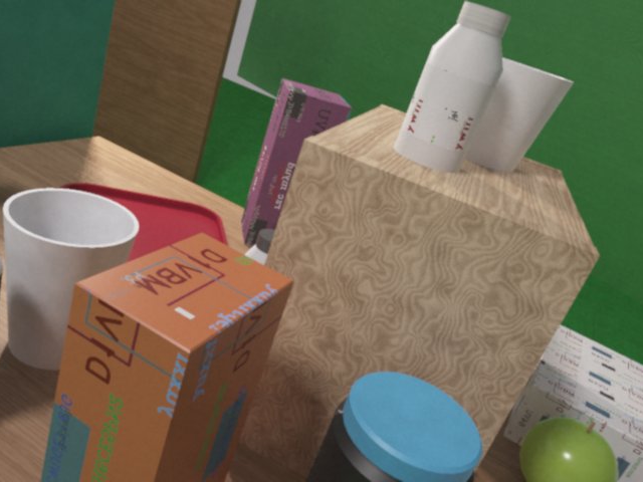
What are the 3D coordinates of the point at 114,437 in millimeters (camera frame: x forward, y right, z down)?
(256, -92, 87)

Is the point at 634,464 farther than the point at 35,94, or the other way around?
the point at 35,94

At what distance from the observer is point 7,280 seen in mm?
407

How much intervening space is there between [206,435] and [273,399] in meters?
0.122

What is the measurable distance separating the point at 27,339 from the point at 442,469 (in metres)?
0.304

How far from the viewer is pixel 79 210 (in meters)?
0.456

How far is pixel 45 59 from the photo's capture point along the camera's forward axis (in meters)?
0.792

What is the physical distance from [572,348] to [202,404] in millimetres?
472

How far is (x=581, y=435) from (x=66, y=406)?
38.5 centimetres

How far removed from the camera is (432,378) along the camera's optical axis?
1.212ft

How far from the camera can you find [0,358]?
425 millimetres

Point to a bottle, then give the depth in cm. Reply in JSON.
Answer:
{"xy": [454, 90], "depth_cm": 36.7}

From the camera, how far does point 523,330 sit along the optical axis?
0.344 m

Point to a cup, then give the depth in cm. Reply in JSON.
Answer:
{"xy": [55, 263], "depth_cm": 38.2}

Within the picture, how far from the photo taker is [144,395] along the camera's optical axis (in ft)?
0.792

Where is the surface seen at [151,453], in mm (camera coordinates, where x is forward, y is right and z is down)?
(248, -73, 91)

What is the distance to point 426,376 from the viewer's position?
1.214 ft

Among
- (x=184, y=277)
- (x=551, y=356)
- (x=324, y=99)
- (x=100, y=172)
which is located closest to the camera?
(x=184, y=277)

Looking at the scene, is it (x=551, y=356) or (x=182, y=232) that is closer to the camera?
(x=551, y=356)
